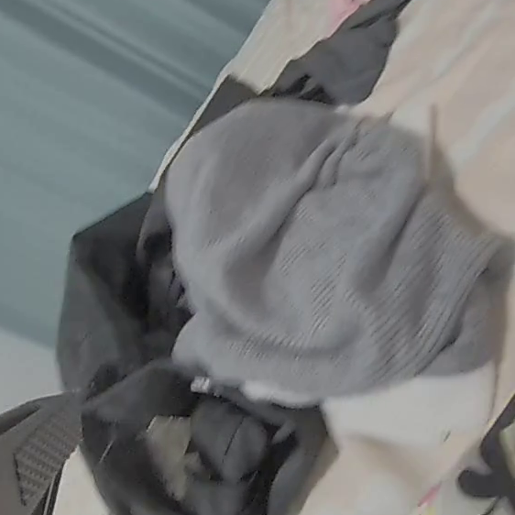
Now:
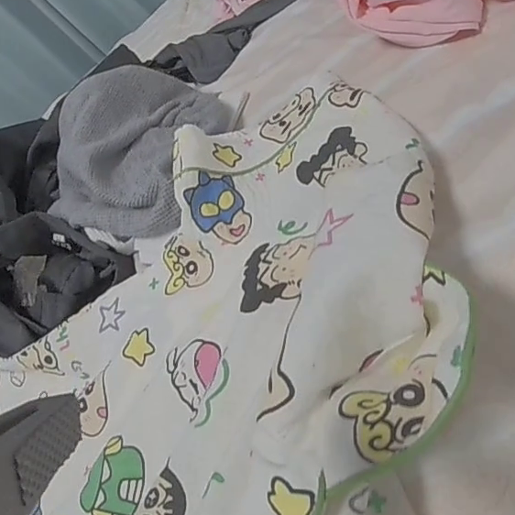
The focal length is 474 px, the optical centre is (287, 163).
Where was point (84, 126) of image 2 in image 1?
[204, 216]
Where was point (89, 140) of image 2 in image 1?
[216, 238]
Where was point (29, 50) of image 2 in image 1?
[131, 103]
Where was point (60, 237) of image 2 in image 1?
[202, 384]
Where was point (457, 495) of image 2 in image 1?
out of view
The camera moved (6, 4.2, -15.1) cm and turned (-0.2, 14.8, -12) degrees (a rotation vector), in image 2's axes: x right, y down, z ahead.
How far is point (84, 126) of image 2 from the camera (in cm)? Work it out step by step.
In image 1: (204, 216)
Lens distortion: too large to triangulate
Estimated depth ≈ 39.1 cm
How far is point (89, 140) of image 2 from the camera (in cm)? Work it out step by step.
In image 1: (216, 238)
Lens distortion: too large to triangulate
Estimated depth ≈ 38.4 cm
